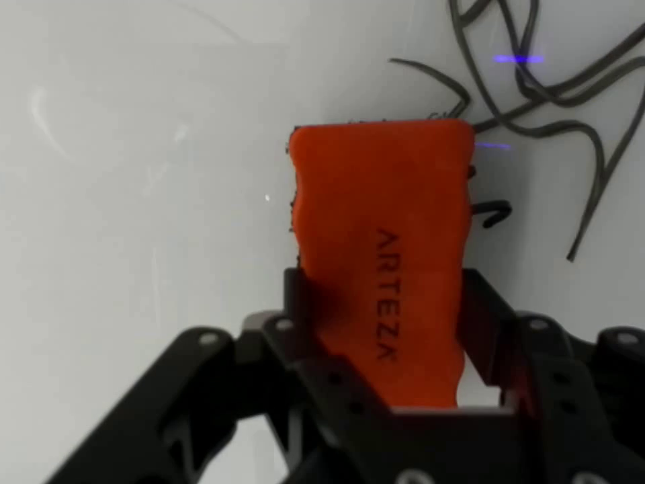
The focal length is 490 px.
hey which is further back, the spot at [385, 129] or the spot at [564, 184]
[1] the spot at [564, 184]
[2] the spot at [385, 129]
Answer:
[1]
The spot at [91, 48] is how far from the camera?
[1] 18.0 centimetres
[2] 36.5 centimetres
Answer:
[1]
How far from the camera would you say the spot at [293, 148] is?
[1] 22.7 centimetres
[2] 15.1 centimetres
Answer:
[2]
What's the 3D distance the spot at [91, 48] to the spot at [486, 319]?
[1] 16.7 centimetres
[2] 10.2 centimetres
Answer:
[1]
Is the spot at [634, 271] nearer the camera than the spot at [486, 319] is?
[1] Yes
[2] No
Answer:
[2]
